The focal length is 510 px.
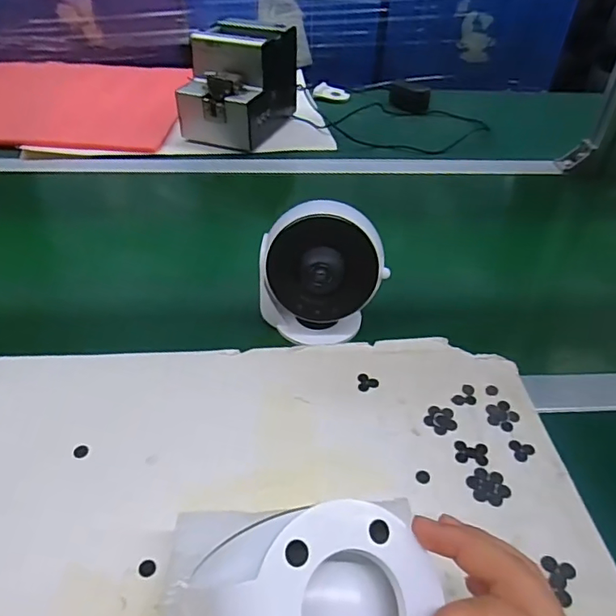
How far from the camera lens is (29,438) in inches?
15.31

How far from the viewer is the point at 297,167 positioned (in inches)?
30.88

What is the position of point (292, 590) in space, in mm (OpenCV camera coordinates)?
(-6, 110, 199)

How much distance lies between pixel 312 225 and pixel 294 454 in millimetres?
185

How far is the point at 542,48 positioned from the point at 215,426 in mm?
1141

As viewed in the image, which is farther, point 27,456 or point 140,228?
point 140,228

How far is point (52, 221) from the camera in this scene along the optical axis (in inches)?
46.04

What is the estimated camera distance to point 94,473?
37.6 cm

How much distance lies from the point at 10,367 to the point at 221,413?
0.610 ft

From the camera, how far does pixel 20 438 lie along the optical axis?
389 mm

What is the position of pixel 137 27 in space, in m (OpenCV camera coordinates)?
(-0.351, -0.579, 1.051)

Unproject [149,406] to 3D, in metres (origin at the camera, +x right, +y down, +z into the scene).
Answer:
(-0.129, 0.080, 0.413)

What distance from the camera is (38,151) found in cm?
77.7

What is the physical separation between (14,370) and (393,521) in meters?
0.350

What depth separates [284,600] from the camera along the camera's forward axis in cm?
19.7

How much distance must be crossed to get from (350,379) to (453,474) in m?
0.115

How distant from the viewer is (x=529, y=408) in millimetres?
431

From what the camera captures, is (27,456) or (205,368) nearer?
(27,456)

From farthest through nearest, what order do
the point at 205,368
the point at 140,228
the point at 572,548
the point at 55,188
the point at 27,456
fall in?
the point at 140,228 → the point at 55,188 → the point at 205,368 → the point at 27,456 → the point at 572,548

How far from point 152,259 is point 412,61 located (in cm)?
79.8

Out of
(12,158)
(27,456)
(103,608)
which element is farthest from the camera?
(12,158)

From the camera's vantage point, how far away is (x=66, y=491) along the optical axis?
366mm
